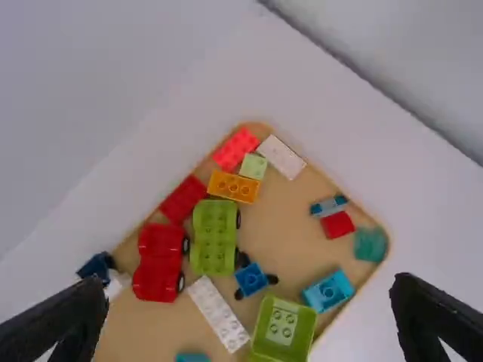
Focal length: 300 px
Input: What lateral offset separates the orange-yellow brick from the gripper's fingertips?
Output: 0.024 meters left
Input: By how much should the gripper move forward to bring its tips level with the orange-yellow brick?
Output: 0.283 meters
